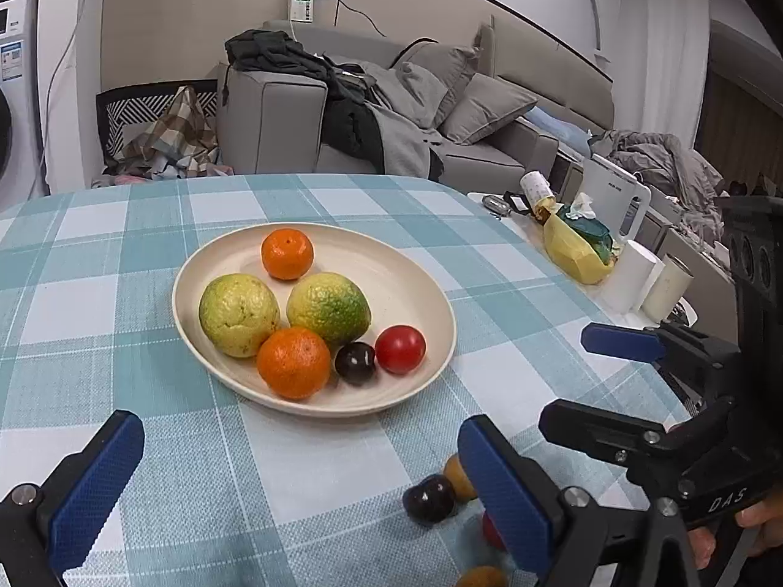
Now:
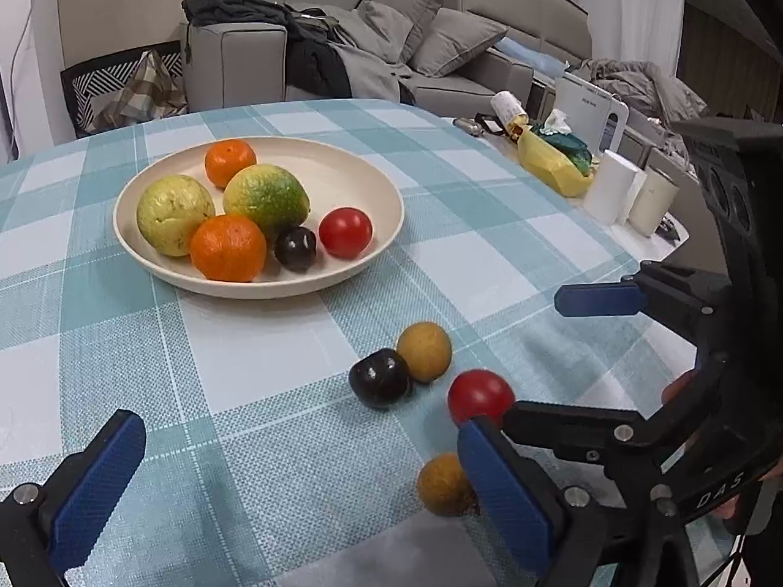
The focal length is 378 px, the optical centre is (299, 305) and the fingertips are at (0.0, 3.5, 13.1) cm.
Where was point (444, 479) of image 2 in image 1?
out of view
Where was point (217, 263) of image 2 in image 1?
[287, 381]
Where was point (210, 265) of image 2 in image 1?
[279, 381]
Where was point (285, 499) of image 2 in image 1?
out of view
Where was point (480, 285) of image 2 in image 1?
[515, 400]
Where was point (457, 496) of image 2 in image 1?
out of view
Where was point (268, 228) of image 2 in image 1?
[332, 343]
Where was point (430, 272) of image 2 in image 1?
[472, 388]
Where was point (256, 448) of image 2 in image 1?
[317, 558]
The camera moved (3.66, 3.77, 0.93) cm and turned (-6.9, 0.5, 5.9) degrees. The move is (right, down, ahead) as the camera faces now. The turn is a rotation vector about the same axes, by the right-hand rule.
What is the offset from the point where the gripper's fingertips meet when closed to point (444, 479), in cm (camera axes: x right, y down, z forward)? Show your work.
Same point in image 1: out of view, so can't triangulate
Depth by eye ≈ 12.1 cm
Right of the camera ≈ 5.3 cm
Down from the camera ≈ 6.4 cm
Offset = (right, down, depth) − fingertips = (5.3, 6.4, 12.1) − (0.0, 3.5, 13.1) = (5.3, 2.9, -1.0) cm
Would the fingertips close on that exact spot? no
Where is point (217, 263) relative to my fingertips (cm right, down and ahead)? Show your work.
Same point in image 1: (287, 381)
Lens distortion: small
With the camera's turn undone = (287, 381) rotated by (6.9, -0.5, -5.9) degrees = (289, 336)
Disparity in y = 336 − 263 = 73 px
Pixels from centre = 336 − 305 = 31 px
Depth = (focal length × move down − pixels from centre × move ahead) / disparity = (378 × 3.77 − 31 × 0.93) / 73 = (1425.06 − 28.83) / 73 = 1396.23 / 73 = 19.1 cm
Right of the camera = (x − centre x) × depth / focal length = (217 − 299) × 19.1 / 378 = -4.1 cm
Down from the camera = (y − centre y) × depth / focal length = (263 − 305) × 19.1 / 378 = -2.1 cm
Offset = (right, down, depth) − fingertips = (-4.1, -2.1, 19.1) − (0.0, 3.5, 13.1) = (-4.1, -5.6, 6.0) cm
Would the fingertips close on that exact spot? no
